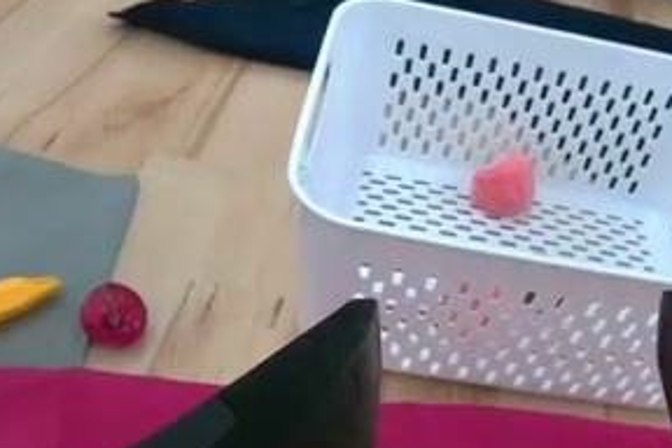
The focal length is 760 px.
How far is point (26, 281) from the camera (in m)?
0.275
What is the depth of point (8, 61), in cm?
38.5
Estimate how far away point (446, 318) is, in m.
0.263
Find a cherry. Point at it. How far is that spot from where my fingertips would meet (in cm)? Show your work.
Where the fingertips would meet: at (516, 329), depth ~ 11.0 cm
Cherry: at (113, 313), depth ~ 27.4 cm
Forward = object depth - fingertip depth = 27.4 - 11.0 = 16.4 cm
Right of the fingertips ~ -13.1 cm
Down from the fingertips ~ 2.3 cm
Straight-line distance = sqrt(forward**2 + right**2 + down**2) = sqrt(16.4**2 + (-13.1)**2 + 2.3**2) = 21.1 cm
